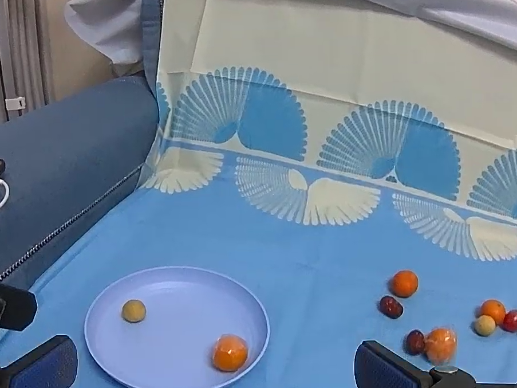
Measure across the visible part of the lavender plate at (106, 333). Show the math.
Actual span ~ 19.9 cm
Edges: (83, 332), (269, 332)
Span in the image = 269 - 83 = 186 px
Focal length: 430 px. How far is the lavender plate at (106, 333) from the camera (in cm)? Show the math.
Distance = focal length * actual span / span in the image = 430 * 19.9 / 186 = 46.0 cm
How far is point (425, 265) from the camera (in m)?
0.59
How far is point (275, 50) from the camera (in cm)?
73.4
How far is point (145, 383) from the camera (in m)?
0.40
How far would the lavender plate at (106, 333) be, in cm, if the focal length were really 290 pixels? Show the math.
Distance = focal length * actual span / span in the image = 290 * 19.9 / 186 = 31.0 cm
